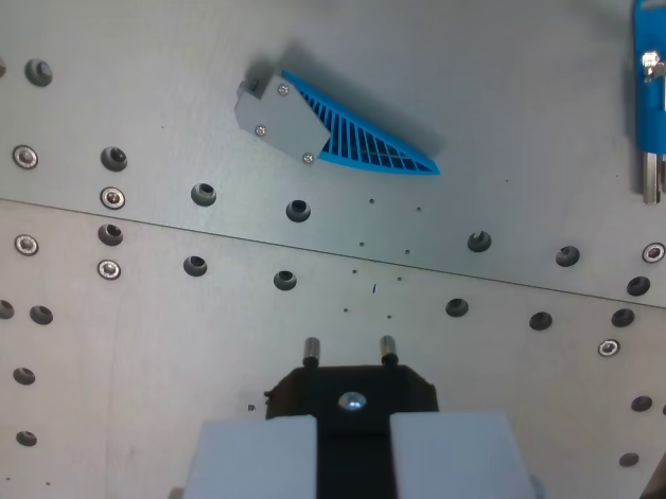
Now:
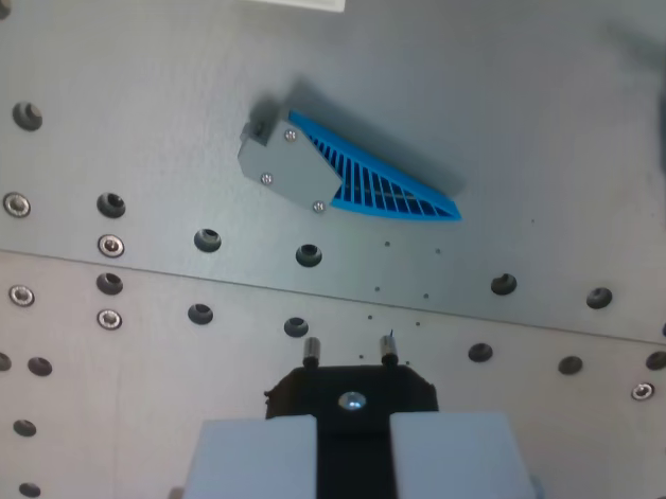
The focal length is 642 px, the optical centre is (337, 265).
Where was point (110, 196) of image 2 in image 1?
[113, 151]
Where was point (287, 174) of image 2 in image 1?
[280, 126]
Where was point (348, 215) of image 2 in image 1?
[335, 168]
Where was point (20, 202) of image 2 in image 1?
[29, 155]
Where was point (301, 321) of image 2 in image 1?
[290, 275]
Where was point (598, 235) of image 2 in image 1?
[566, 196]
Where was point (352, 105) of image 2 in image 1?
[341, 66]
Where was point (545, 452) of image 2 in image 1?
[517, 407]
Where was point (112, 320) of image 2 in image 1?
[112, 270]
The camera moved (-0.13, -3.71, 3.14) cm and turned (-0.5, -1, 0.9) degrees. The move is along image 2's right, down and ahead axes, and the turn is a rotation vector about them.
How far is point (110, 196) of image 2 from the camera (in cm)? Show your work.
Match in image 1: (113, 151)
Lens distortion: small
Corrected for the turn = (113, 151) rotated by (0.5, 1, -0.9) degrees = (123, 149)
Disparity in y = 149 - 196 = -47 px
Pixels from centre = 149 - 265 = -116 px
Depth = (focal length · move down - pixels from centre · move ahead) / disparity = (642 · (-3.71) - (-116) · 3.14) / (-47) = (-2381.82 - (-364.24)) / (-47) = -2017.58 / (-47) = 42.9 cm
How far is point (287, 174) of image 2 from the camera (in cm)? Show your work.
Match in image 1: (280, 126)
Lens distortion: small
Corrected for the turn = (280, 126) rotated by (0.5, 1, -0.9) degrees = (289, 121)
Disparity in y = 121 - 174 = -53 px
Pixels from centre = 121 - 265 = -144 px
Depth = (focal length · move down - pixels from centre · move ahead) / disparity = (642 · (-3.71) - (-144) · 3.14) / (-53) = (-2381.82 - (-452.16)) / (-53) = -1929.66 / (-53) = 36.4 cm
